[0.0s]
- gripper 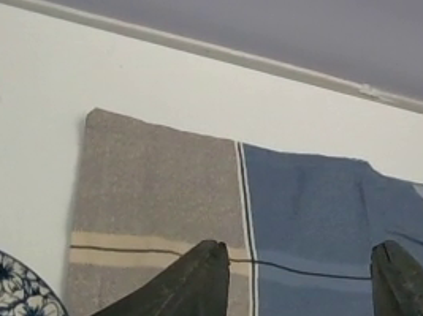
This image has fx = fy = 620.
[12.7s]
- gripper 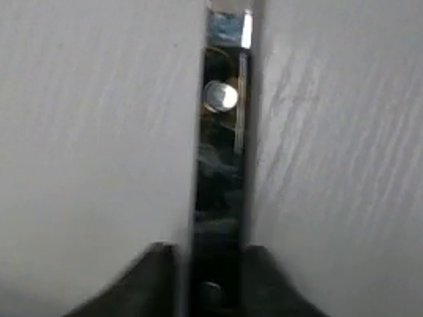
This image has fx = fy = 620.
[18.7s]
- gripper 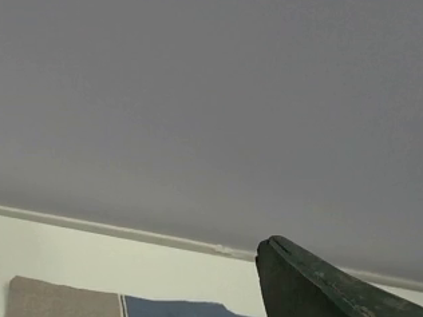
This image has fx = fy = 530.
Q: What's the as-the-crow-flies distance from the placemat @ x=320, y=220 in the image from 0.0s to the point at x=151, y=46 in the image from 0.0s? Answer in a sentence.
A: The point at x=151, y=46 in the image from 0.0s lies at a distance from the placemat @ x=320, y=220 in the image from 0.0s of about 0.266 m.
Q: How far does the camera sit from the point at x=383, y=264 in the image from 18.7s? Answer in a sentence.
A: The depth at the point at x=383, y=264 in the image from 18.7s is 0.956 m.
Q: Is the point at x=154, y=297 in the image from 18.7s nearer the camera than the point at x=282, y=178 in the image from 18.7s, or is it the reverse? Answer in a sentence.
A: Looking at the point at x=154, y=297 in the image from 18.7s and the point at x=282, y=178 in the image from 18.7s, the camera sits closer to the point at x=154, y=297 in the image from 18.7s.
